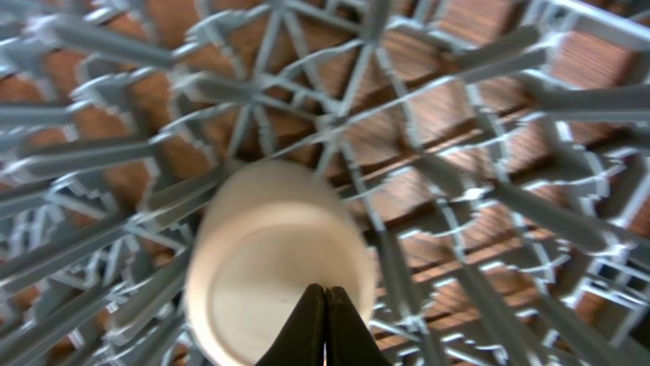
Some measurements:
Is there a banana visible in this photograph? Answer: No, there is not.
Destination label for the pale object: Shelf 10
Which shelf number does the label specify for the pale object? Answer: Shelf 10
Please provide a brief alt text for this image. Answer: Pale cup-like object in a grey rack
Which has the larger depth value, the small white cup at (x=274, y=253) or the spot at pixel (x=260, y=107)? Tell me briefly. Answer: The spot at pixel (x=260, y=107), it's more distant.
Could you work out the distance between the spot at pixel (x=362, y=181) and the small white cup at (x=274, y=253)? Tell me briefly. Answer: About 9.7 cm apart.
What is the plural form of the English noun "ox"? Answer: The plural form of "ox" is "oxen".
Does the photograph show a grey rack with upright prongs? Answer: Yes, a grey rack with many upright prongs is visible.
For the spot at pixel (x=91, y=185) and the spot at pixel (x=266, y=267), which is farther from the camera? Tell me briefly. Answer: The farther one is the spot at pixel (x=91, y=185).
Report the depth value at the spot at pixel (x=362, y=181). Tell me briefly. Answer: 20.1 cm from the camera.
